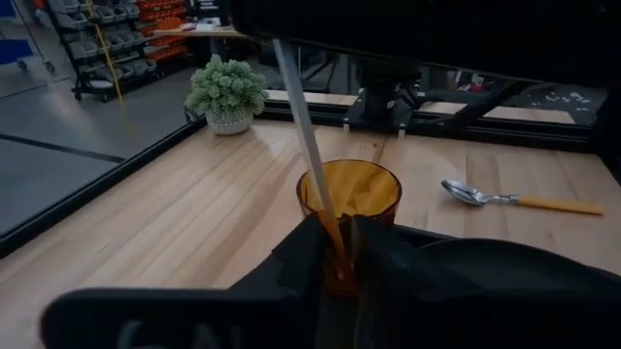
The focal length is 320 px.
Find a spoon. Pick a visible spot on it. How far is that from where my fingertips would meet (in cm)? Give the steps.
Where the fingertips would meet: pixel (341, 232), depth ≈ 11.0 cm
Spoon: pixel (469, 194), depth ≈ 42.8 cm
Forward = object depth - fingertip depth = 42.8 - 11.0 = 31.8 cm
Right of the fingertips ≈ 20.4 cm
Down from the fingertips ≈ 0.4 cm
Distance = sqrt(forward^2 + right^2 + down^2) = sqrt(31.8^2 + 20.4^2 + 0.4^2) = 37.8 cm
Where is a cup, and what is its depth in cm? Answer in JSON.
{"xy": [365, 190], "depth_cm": 30.2}
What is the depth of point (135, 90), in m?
4.15
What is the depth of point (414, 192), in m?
0.46
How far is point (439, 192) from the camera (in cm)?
45.4
